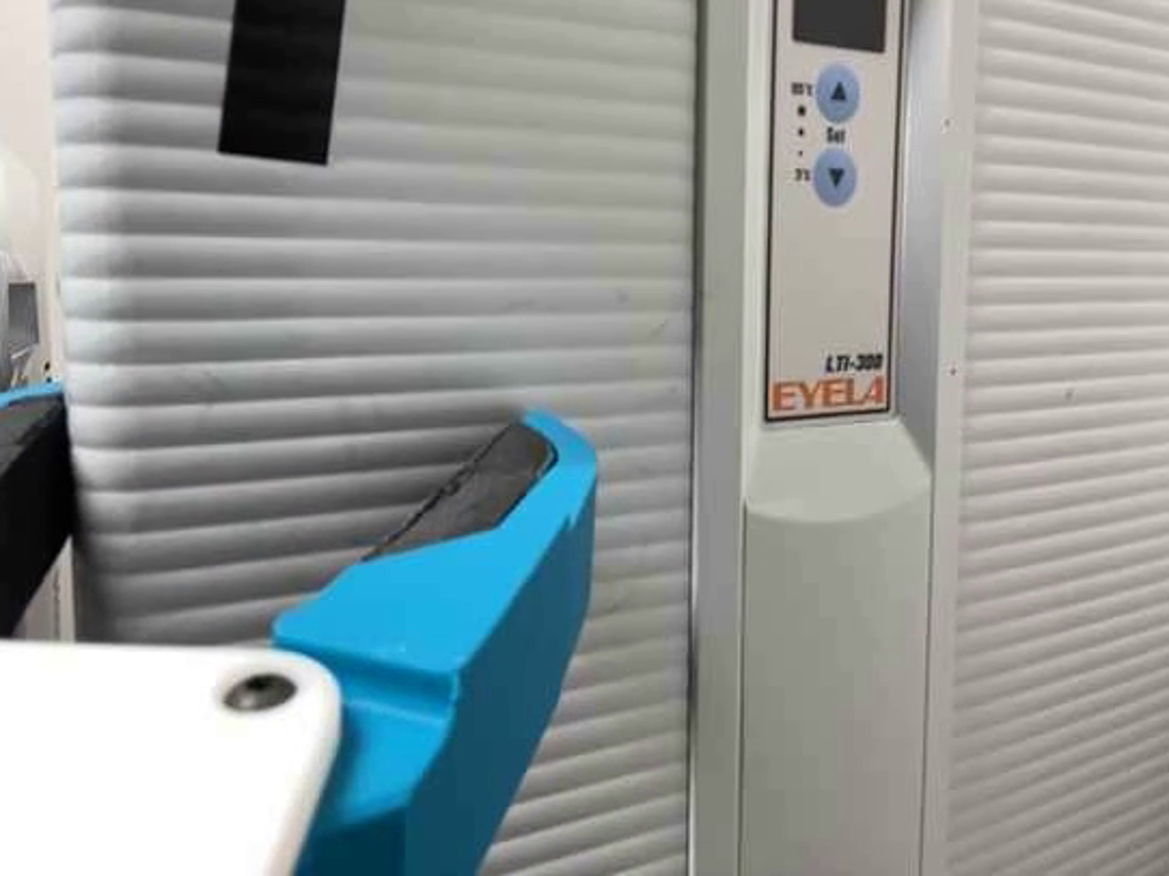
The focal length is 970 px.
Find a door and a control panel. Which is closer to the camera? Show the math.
Door: pixel (413, 227), depth ≈ 14.9 cm
Control panel: pixel (833, 162), depth ≈ 18.6 cm
Compare the depths: 14.9 < 18.6
Answer: door
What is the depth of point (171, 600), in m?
0.14
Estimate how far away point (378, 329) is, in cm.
14.8
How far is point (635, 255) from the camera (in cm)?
16.8
